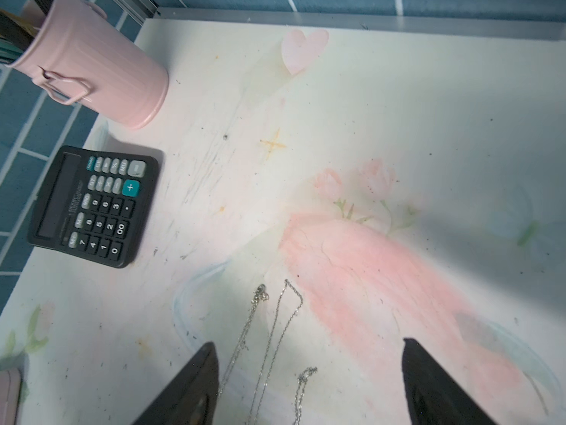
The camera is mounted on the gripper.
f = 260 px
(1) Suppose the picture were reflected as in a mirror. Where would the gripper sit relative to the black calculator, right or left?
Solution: left
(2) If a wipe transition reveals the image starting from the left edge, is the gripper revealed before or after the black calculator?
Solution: after
